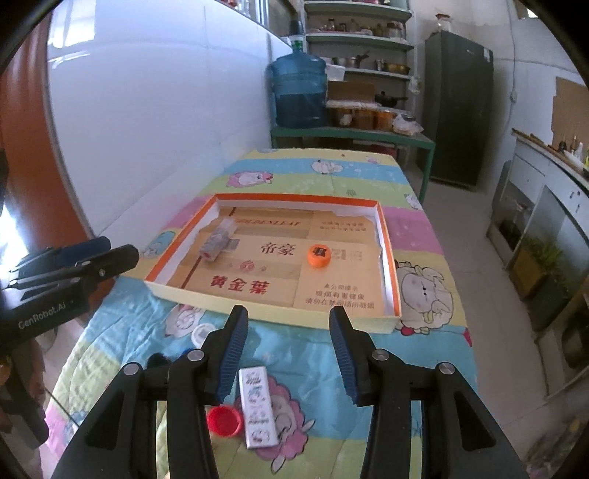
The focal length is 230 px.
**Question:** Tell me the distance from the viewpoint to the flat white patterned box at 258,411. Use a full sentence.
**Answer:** The image puts the flat white patterned box at 258,411 at a depth of 15.6 centimetres.

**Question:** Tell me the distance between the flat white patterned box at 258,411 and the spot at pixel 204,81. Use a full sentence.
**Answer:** Taking depth into account, the flat white patterned box at 258,411 and the spot at pixel 204,81 are 66.1 centimetres apart.

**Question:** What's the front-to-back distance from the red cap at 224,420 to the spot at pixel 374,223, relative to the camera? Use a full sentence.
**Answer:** The depth of the spot at pixel 374,223 minus the depth of the red cap at 224,420 comes out to 19.8 centimetres.

